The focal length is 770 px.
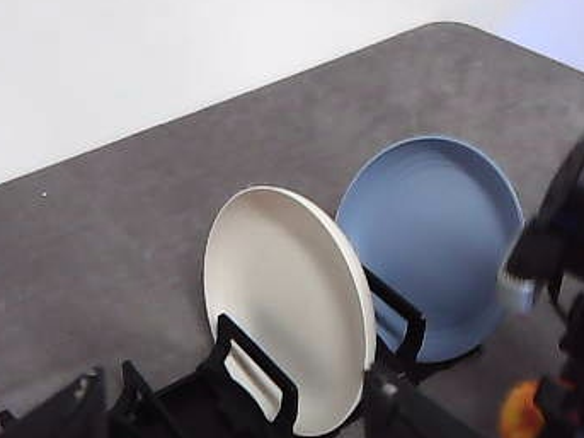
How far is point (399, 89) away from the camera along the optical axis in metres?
1.081

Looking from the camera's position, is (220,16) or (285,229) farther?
(220,16)

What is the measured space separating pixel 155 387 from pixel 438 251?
283mm

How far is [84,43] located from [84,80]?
0.155 feet

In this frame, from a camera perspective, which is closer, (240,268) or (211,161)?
(240,268)

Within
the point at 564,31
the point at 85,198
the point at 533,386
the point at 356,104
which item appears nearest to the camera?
the point at 533,386

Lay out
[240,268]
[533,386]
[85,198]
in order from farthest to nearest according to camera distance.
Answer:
[85,198], [240,268], [533,386]

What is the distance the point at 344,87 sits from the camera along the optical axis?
1089mm

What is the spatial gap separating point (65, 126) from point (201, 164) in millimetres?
175

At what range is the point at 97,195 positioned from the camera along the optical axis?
90.2 cm

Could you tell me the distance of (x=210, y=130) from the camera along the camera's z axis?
3.315 feet

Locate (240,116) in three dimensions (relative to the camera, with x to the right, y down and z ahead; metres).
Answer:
(-0.069, -0.137, 1.034)

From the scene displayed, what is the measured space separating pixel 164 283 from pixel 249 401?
7.58 inches

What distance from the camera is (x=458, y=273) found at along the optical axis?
698 millimetres

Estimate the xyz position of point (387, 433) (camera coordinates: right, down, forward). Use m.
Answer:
(0.014, 0.032, 0.114)

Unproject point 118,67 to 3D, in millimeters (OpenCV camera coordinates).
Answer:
(-214, -187, 947)

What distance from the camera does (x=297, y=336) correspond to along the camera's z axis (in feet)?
2.072

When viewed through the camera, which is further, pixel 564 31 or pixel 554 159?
pixel 564 31

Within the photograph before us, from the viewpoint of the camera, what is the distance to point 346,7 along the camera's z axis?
1.126 m

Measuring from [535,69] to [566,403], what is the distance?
2.363ft

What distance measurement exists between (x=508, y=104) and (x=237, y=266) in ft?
1.757

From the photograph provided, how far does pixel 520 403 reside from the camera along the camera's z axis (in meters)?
0.566

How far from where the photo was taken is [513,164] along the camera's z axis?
0.938 meters
